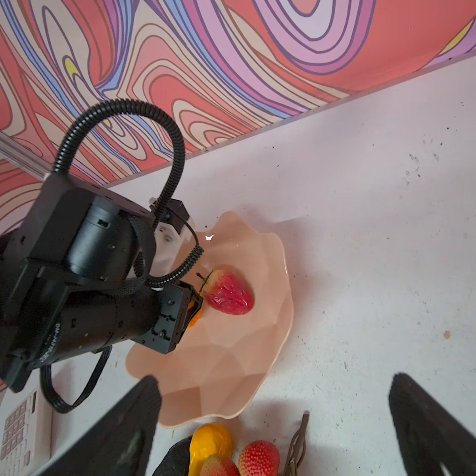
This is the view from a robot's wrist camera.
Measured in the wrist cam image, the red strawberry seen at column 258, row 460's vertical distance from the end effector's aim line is 0.193 m down.
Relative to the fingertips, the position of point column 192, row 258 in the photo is higher.
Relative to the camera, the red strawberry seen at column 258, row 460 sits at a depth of 0.243 m.
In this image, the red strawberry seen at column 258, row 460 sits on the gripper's left.
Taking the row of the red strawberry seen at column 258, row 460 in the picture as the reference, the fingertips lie above it.
